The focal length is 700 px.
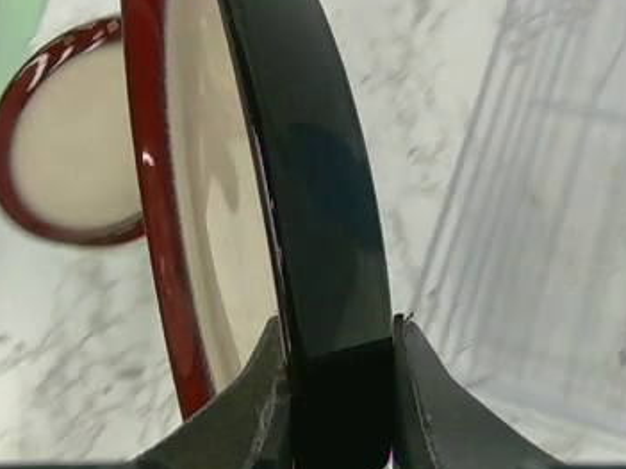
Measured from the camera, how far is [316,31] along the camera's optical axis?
0.415ft

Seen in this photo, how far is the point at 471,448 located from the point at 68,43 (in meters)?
0.600

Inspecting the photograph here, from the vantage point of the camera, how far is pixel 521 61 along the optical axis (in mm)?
511

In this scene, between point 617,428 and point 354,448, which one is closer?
point 354,448

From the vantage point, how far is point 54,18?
2.215 ft

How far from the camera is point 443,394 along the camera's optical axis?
0.099 metres

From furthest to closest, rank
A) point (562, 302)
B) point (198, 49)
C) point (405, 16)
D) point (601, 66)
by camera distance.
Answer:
point (405, 16)
point (601, 66)
point (562, 302)
point (198, 49)

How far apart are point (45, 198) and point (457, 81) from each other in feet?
1.118

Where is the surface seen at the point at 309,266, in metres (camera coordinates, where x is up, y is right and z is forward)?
(-0.005, 0.000, 0.109)

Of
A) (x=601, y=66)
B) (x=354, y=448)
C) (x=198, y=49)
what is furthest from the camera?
(x=601, y=66)

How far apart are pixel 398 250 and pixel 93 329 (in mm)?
251

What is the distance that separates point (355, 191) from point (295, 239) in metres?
0.020

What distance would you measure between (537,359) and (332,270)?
37.0cm

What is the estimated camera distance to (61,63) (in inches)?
23.82

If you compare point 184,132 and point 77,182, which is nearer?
point 184,132

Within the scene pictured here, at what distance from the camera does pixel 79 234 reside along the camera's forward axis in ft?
1.797

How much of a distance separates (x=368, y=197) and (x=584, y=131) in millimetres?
403

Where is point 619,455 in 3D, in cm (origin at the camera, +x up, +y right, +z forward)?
(-13.6, 18.9, 41.4)

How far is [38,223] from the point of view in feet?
1.841

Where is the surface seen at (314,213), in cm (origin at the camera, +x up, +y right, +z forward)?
(0.3, 0.0, 11.1)

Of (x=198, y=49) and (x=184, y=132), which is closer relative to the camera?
(x=198, y=49)

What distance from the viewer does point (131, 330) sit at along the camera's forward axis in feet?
1.808

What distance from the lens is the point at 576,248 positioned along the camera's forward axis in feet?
1.505
